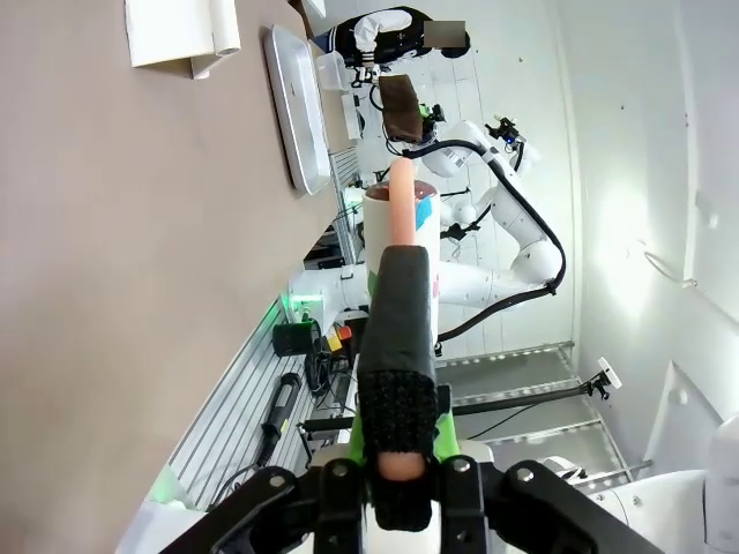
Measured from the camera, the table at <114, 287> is 0.285 m away.
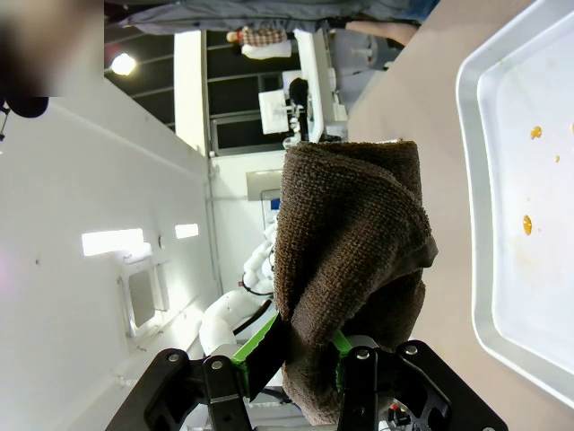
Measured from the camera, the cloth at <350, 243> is 0.112 m away.
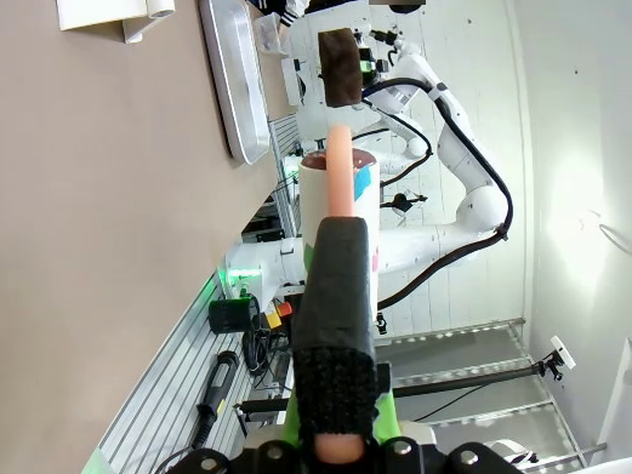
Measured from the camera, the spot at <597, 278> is 2.574 m away.
